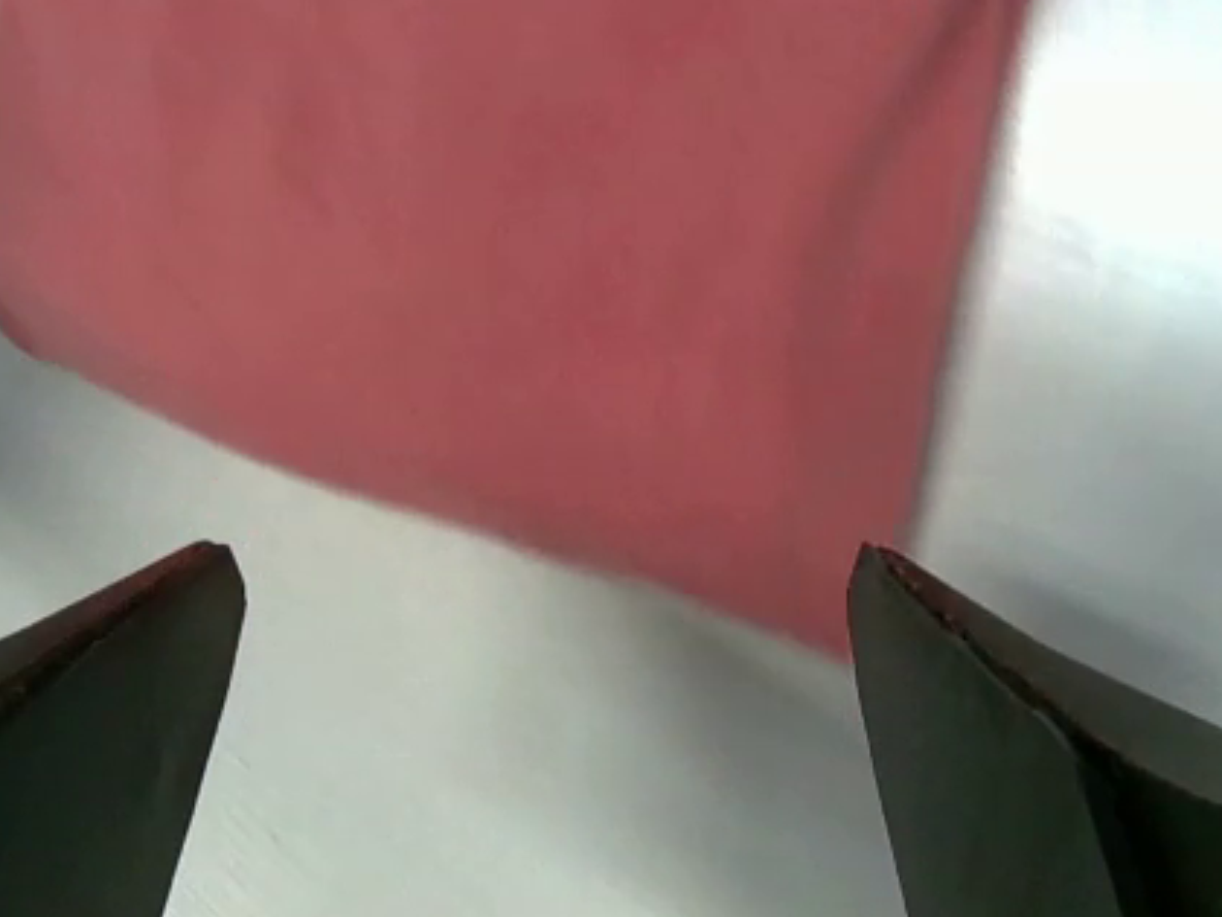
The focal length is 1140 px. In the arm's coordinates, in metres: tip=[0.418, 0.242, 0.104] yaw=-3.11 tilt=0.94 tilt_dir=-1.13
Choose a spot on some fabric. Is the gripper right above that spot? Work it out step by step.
Fabric: at (484, 112)
Going straight down, the gripper lands at: (734, 525)
Error right in the picture ≈ -0.048 m
Error up in the picture ≈ 0.078 m
Picture right, in the arm's axes = (cos(yaw), sin(yaw)) = (cos(-3.11), sin(-3.11)) = (-1.000, -0.032)
Picture up, in the arm's axes = (-sin(yaw), cos(yaw)) = (0.032, -1.000)
Move = error right × picture right + error up × picture up = -0.048 × (-1.000, -0.032) + 0.078 × (0.032, -1.000) = (0.050, -0.076) m
Target = tip + move = (0.418, 0.242) + (0.050, -0.076) = (0.468, 0.166) m
Distance to move = √(0.050² + (-0.076)²) = 0.091 m
Lined up (within 0.02 m)? 0.091 ≥ 0.02, so no
